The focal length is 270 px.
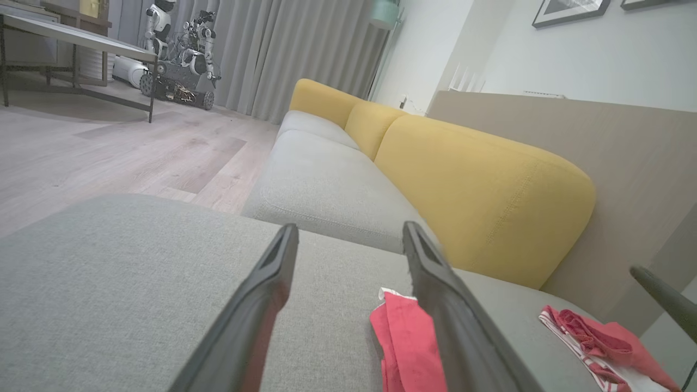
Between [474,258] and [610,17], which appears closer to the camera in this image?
[474,258]

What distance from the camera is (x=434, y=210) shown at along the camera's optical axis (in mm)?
936

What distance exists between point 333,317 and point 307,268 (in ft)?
0.301

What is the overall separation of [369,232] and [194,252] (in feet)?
1.410

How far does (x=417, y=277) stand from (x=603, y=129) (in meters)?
1.057

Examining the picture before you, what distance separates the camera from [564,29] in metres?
1.273

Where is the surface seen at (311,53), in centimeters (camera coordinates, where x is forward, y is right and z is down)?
(329.7, -46.5, -193.9)

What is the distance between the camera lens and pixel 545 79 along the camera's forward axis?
4.342 feet

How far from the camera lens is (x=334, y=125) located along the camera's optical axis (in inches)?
97.03

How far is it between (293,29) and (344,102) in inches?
51.11

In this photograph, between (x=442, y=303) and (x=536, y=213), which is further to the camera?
(x=536, y=213)

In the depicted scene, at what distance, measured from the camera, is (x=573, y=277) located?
752 millimetres

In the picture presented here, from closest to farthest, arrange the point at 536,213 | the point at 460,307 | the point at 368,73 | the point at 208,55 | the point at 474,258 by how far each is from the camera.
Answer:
the point at 460,307 → the point at 536,213 → the point at 474,258 → the point at 208,55 → the point at 368,73

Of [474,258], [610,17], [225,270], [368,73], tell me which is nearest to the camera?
[225,270]

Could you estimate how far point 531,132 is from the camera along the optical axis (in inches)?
40.54

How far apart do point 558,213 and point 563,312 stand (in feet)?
1.118

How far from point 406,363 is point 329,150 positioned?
3.621 ft

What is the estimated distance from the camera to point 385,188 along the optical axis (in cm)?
101.1

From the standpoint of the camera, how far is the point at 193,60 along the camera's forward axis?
2.727 m

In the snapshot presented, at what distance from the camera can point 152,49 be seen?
8.770 ft

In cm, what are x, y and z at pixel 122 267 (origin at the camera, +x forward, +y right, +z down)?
(27.6, -24.1, 6.3)

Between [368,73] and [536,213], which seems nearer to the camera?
[536,213]

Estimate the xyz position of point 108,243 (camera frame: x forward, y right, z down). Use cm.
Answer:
(30.3, -28.1, 4.2)
